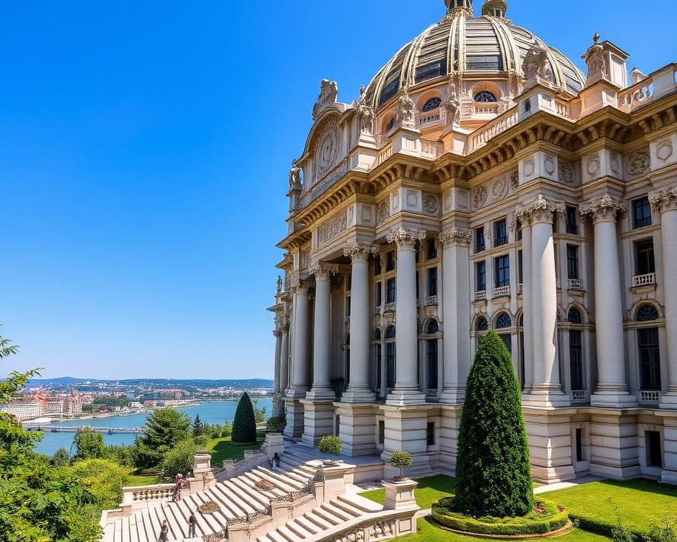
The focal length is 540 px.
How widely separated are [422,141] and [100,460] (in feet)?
103

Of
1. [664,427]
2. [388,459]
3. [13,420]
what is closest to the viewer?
[13,420]

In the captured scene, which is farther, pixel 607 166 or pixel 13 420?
pixel 607 166

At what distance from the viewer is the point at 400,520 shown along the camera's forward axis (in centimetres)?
1737

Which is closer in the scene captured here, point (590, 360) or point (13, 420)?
point (13, 420)

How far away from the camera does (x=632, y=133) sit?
22.9 meters

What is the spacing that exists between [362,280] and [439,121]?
43.8 ft

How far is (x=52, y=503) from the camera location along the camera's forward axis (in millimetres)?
9846

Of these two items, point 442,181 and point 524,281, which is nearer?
point 524,281

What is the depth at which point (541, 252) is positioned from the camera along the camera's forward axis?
2260 centimetres

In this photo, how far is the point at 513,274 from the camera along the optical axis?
24994mm

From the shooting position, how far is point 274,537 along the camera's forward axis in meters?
19.3

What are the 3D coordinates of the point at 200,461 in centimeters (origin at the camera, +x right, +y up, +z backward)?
(-775, -1067, -3005)

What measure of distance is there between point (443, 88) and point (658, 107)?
18397 millimetres

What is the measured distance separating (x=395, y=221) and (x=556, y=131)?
28.7 ft

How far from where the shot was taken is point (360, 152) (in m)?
30.4

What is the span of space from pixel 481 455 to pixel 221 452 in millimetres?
31200

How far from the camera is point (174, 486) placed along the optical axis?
1191 inches

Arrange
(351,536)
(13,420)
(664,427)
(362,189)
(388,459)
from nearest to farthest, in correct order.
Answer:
1. (13,420)
2. (351,536)
3. (664,427)
4. (388,459)
5. (362,189)

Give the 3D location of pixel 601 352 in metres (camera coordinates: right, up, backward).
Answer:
(10.88, -3.38, -22.14)

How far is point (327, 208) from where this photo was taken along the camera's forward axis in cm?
3387

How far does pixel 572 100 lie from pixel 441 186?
740cm

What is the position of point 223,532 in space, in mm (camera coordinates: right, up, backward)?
(-4273, -9723, -20001)
